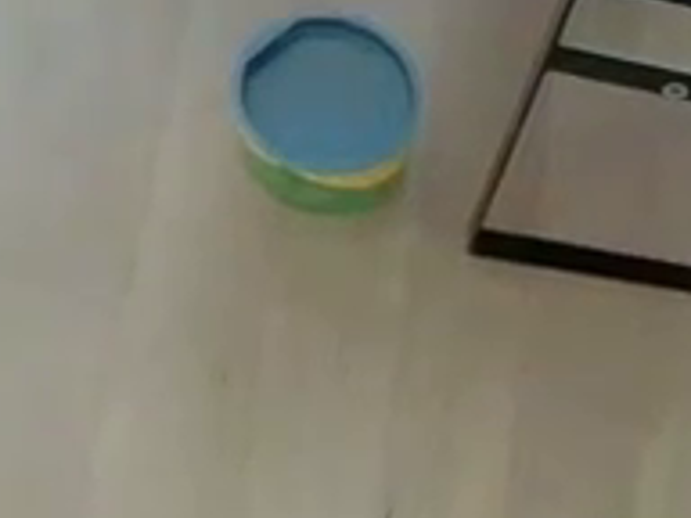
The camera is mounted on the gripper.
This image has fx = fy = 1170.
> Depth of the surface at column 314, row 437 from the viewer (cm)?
42.0 centimetres
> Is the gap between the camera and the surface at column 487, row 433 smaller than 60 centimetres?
yes
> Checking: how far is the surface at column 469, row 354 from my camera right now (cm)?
43.4 centimetres
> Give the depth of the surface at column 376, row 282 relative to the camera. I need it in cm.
44.2 centimetres
